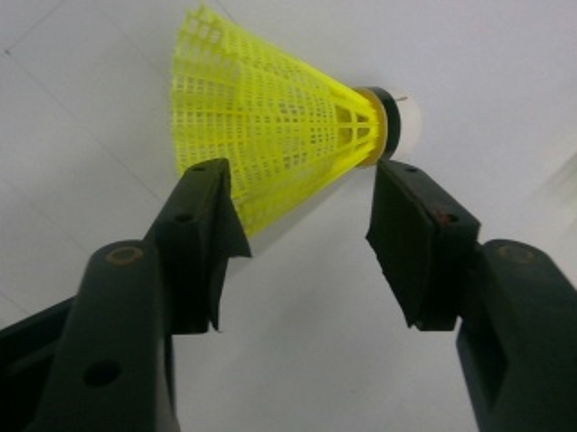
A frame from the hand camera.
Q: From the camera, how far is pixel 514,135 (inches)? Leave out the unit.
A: 7
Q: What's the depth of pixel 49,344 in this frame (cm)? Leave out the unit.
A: 7
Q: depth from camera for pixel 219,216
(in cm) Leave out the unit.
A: 10
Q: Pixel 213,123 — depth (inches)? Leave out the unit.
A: 4
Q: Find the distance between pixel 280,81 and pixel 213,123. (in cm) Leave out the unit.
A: 2
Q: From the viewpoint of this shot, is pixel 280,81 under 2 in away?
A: No
